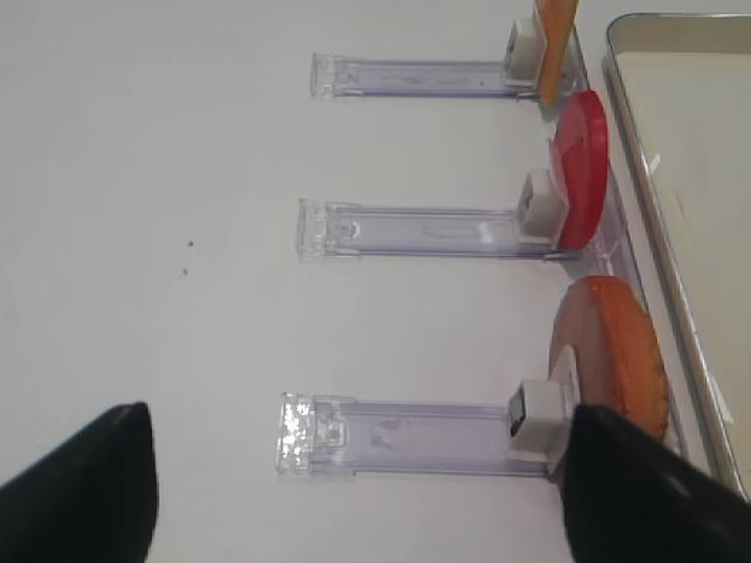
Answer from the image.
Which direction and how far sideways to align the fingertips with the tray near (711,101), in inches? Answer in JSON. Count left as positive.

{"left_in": -9.0}

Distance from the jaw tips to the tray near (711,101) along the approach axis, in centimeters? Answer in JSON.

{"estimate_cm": 34.9}

